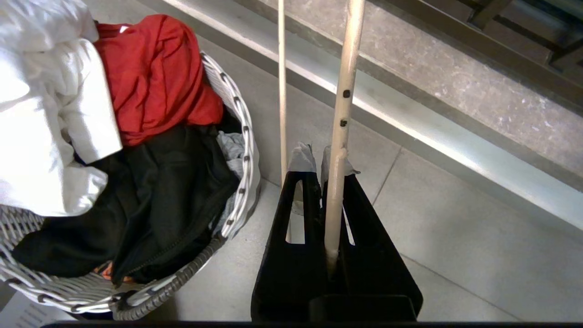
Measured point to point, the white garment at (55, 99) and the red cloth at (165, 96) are 10.2 centimetres apart.
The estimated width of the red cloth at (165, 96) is 10.7 centimetres.
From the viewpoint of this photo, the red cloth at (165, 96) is 34.2 centimetres away.
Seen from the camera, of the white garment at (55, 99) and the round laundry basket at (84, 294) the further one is the round laundry basket.
